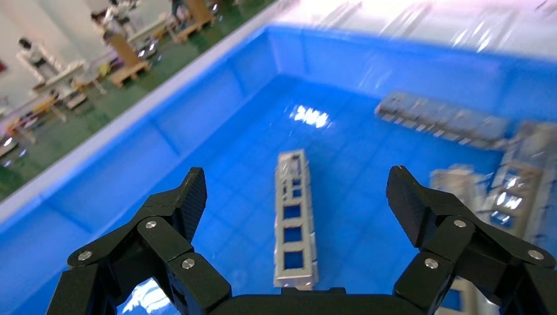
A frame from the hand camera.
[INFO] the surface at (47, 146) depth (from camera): 293.0 centimeters.
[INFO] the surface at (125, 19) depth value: 358.4 centimeters.
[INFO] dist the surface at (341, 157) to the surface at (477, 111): 13.7 centimeters.
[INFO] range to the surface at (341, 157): 29.7 centimeters.
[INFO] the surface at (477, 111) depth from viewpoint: 27.5 centimeters.
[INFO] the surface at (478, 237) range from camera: 10.3 centimeters.
